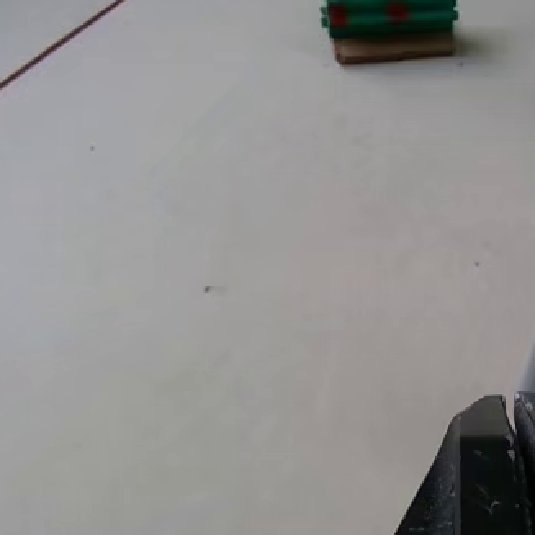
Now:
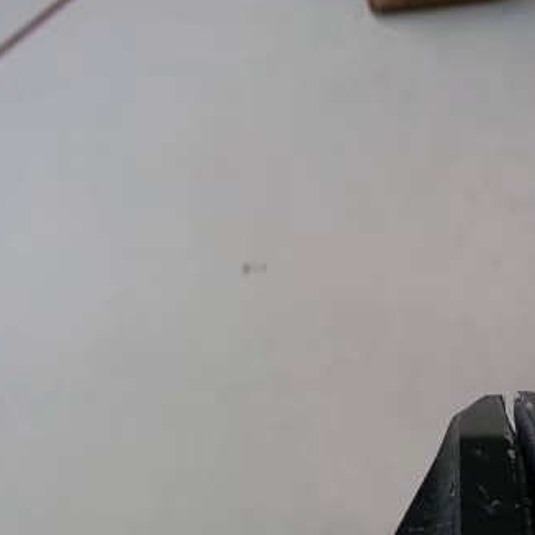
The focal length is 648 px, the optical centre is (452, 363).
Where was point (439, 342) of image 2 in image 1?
[379, 363]
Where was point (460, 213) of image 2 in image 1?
[406, 247]
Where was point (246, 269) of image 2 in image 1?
[207, 288]
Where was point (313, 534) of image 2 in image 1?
[256, 529]
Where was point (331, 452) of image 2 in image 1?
[276, 458]
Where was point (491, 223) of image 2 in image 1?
[434, 257]
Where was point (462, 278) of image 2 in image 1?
[404, 306]
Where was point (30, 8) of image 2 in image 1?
[25, 50]
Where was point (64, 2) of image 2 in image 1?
[57, 45]
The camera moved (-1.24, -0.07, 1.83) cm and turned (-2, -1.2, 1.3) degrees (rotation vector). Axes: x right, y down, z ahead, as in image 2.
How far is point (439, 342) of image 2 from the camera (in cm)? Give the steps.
Same point in image 1: (379, 363)
Lens distortion: small
With the camera's turn undone = (379, 363) rotated by (2, 1.2, -1.3) degrees = (392, 342)
Shift in x = 392 - 439 = -47 px
Pixels from centre = 392 - 452 = -60 px
Depth = (focal length * move right - pixels from centre * move ahead) / shift = (648 * (-1.24) - (-60) * 1.83) / (-47) = (-803.52 - (-109.8)) / (-47) = -693.72 / (-47) = 14.8 cm
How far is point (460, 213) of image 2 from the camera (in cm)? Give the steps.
Same point in image 1: (406, 247)
Lens distortion: small
With the camera's turn undone = (406, 247) rotated by (2, 1.2, -1.3) degrees = (416, 225)
Shift in x = 416 - 460 = -44 px
Pixels from centre = 416 - 452 = -36 px
Depth = (focal length * move right - pixels from centre * move ahead) / shift = (648 * (-1.24) - (-36) * 1.83) / (-44) = (-803.52 - (-65.88)) / (-44) = -737.64 / (-44) = 16.8 cm
